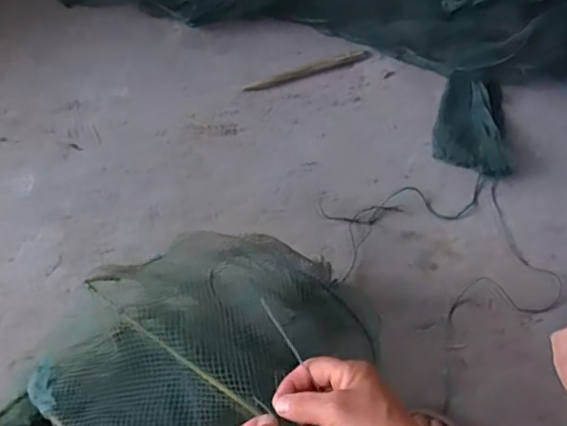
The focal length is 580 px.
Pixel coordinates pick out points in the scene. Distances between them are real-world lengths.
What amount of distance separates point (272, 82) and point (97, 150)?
0.928ft

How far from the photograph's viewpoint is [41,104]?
2.828 feet

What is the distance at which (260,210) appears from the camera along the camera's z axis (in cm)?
80.2

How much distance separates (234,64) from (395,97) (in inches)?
10.25

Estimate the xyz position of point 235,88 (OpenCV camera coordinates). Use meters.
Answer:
(-0.074, -0.192, 0.900)

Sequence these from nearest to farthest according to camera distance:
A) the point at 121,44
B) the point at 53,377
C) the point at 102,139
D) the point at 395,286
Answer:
the point at 53,377
the point at 395,286
the point at 102,139
the point at 121,44

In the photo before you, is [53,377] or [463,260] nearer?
[53,377]

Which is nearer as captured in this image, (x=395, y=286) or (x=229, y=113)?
(x=395, y=286)

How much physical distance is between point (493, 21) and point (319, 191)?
428mm

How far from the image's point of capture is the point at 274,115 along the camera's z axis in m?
0.87

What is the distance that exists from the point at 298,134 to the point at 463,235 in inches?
10.87

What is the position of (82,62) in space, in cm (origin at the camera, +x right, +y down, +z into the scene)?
(-31.4, -23.4, 90.8)

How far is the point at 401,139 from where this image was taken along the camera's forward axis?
864 mm

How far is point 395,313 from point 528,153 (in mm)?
331

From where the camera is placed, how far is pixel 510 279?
76.3cm

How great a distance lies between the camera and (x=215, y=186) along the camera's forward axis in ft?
2.67

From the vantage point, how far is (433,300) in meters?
0.75

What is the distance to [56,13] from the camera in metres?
0.94

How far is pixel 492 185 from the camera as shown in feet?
2.73

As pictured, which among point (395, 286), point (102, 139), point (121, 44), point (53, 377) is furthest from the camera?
point (121, 44)

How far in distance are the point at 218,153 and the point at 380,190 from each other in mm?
237

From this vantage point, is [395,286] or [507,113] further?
[507,113]

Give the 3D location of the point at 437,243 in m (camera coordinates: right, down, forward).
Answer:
(0.209, 0.041, 0.790)
